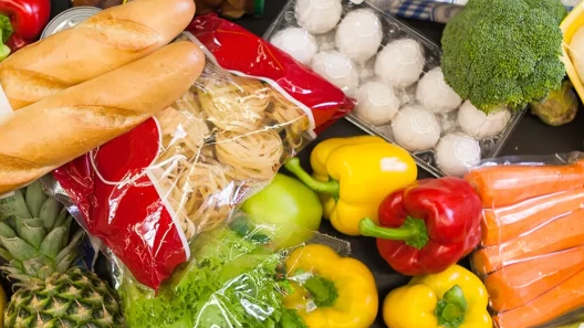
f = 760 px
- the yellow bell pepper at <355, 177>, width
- 3.2 inches.
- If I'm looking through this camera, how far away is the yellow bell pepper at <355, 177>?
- 24.2 inches.
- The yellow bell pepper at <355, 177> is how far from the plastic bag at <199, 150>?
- 5.3 inches.
